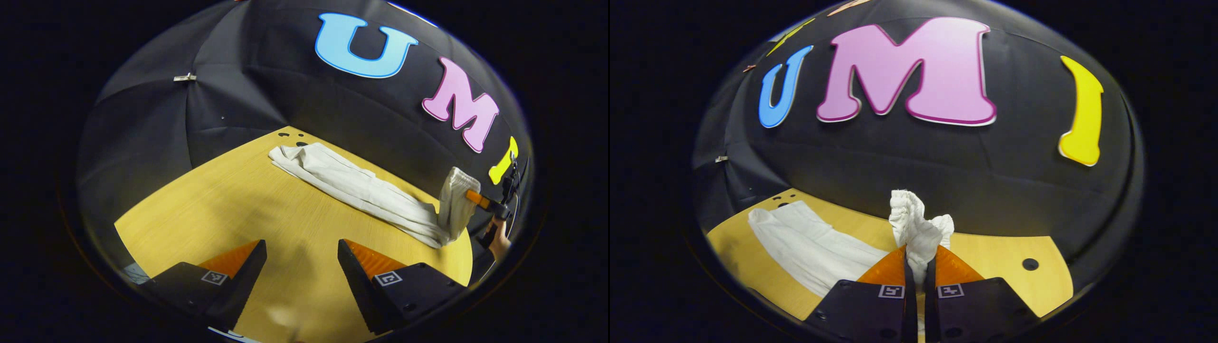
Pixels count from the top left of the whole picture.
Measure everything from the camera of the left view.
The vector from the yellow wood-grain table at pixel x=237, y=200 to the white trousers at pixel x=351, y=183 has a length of three hundred six millimetres.
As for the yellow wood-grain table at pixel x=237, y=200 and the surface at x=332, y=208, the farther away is the surface at x=332, y=208.
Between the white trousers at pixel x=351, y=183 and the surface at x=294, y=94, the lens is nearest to the white trousers at pixel x=351, y=183.
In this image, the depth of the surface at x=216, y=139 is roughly six hundred thirty-two millimetres.
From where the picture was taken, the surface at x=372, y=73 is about three hundred thirty-nine millimetres away.
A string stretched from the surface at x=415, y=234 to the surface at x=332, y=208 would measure two hundred eighty millimetres.
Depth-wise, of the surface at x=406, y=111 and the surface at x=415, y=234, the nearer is the surface at x=415, y=234.
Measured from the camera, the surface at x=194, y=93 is four hundred fifty-eight millimetres away.
